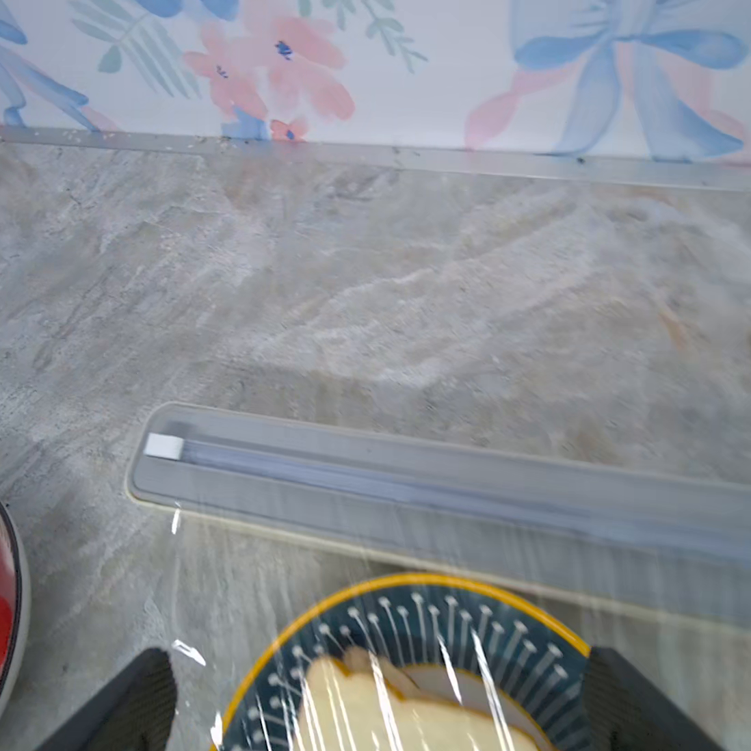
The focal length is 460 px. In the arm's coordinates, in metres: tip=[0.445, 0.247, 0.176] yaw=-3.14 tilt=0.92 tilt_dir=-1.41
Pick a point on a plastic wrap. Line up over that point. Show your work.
Plastic wrap: pixel (399, 717)
Where the gripper would land: (446, 655)
Gap right in the image ≈ -0.019 m
Gap up in the image ≈ -0.022 m
Image right, in the arm's axes = (cos(yaw), sin(yaw)) = (cos(-3.14), sin(-3.14)) = (-1.000, -0.002)
Image up, in the arm's axes = (-sin(yaw), cos(yaw)) = (0.002, -1.000)
Move = gap right × image right + gap up × image up = -0.019 × (-1.000, -0.002) + (-0.022) × (0.002, -1.000) = (0.019, 0.022) m
Target = tip + move = (0.445, 0.247) + (0.019, 0.022) = (0.464, 0.269) m
Length of the move = √(0.019² + 0.022²) = 0.029 m
Already lined up (within 0.02 m)? 0.029 ≥ 0.02, so no
